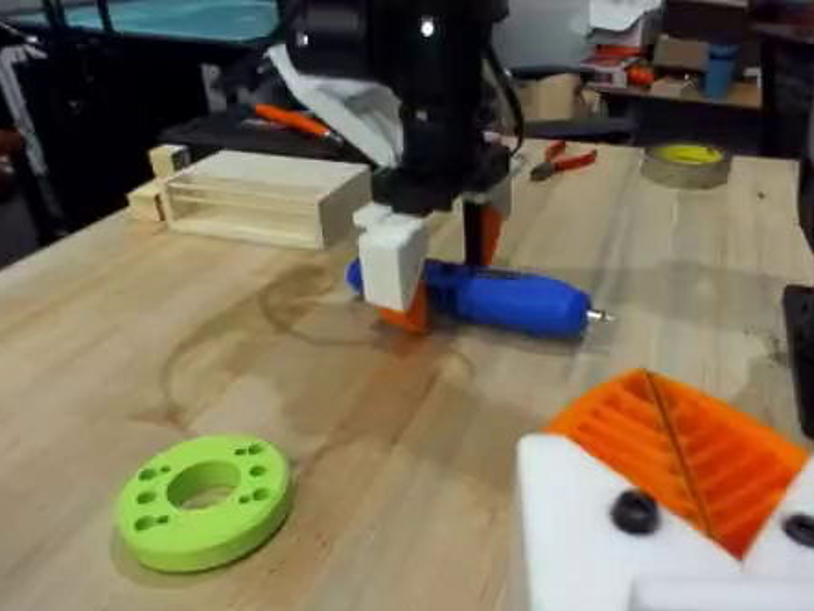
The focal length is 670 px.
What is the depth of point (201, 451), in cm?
38.5
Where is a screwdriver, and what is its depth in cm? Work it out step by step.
Position in the image: (501, 299)
Edge pixels: (512, 328), (520, 275)
Size in pixels = √((520 − 512)² + (328 − 275)²) = 54 px
Real size ≈ 4.1 cm
Distance = focal length × real size ÷ size in pixels = 670 × 4.1 ÷ 54 = 50.9 cm
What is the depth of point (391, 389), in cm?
46.7
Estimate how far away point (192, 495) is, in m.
0.377
